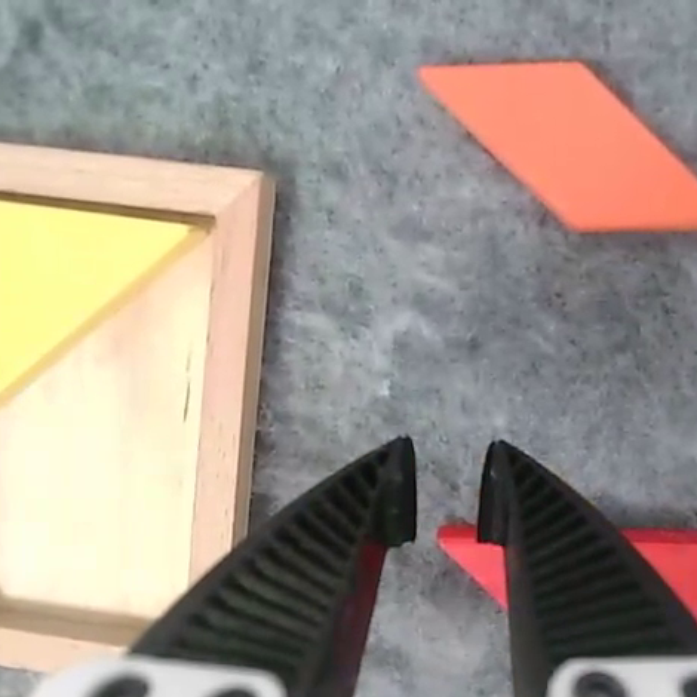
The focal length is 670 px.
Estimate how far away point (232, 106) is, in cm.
15.6
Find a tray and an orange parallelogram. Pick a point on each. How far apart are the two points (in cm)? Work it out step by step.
Tray: at (233, 372), depth ≈ 15.5 cm
Orange parallelogram: at (579, 144), depth ≈ 14.2 cm
Gap across the image ≈ 9.1 cm
Depth gap = 15.5 − 14.2 = 1.3 cm
Distance = √(gap across the image² + depth gap²) = √(9.1² + 1.3²) = 9.2 cm
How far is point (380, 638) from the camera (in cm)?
16.1
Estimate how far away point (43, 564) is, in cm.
16.6
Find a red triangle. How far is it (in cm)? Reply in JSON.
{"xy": [690, 580], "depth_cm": 15.0}
